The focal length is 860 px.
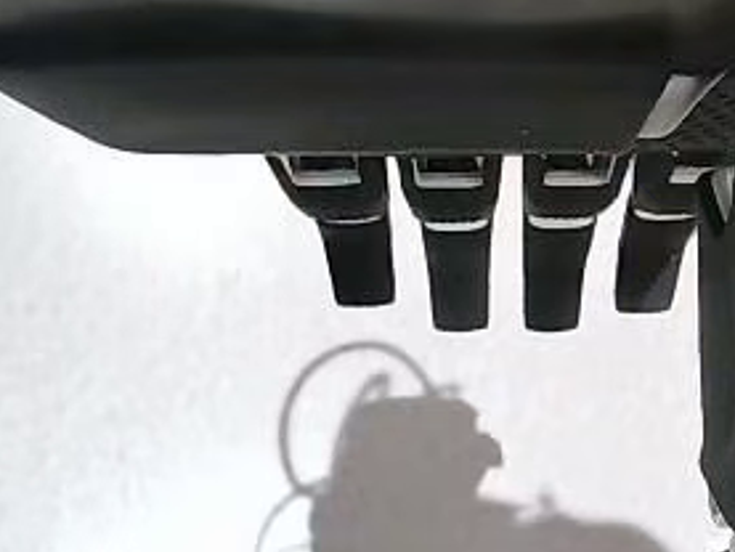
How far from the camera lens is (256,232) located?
0.547 metres

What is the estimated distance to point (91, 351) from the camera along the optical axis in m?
0.528

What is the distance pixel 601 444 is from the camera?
0.508 meters

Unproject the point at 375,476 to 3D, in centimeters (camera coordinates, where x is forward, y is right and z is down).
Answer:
(50.6, 0.5, 11.9)

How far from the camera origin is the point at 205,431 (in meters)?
0.515

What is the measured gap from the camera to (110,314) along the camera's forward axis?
534mm

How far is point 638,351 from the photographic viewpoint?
0.521 metres

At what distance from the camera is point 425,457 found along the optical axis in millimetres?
509

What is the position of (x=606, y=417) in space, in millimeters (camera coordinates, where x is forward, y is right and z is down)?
(512, 147, 87)

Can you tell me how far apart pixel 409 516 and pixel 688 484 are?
0.173 meters

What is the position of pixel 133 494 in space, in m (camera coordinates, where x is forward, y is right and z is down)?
(0.505, -0.130, 0.125)

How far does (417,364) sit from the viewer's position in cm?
52.4

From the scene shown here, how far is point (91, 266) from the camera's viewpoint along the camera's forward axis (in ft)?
1.778

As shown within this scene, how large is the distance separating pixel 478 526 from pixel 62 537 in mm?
232
